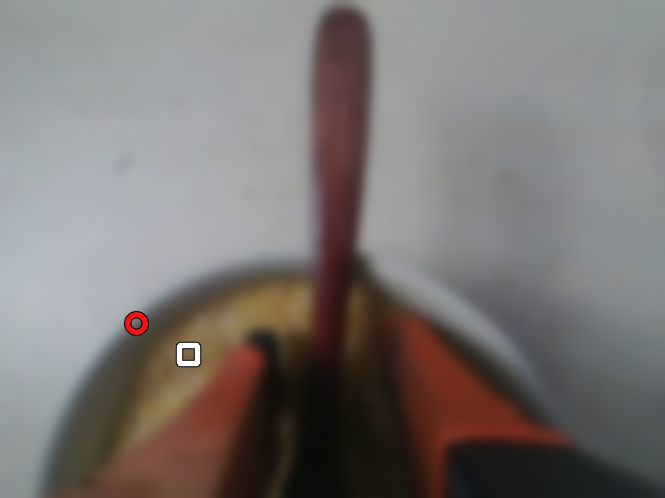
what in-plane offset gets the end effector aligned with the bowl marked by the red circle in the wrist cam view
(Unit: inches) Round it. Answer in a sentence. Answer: You point straight at the bowl marked by the red circle after moving 2 inches left and 0 inches up.
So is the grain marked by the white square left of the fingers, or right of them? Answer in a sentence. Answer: To line up with the grain marked by the white square, the gripper must shift left.
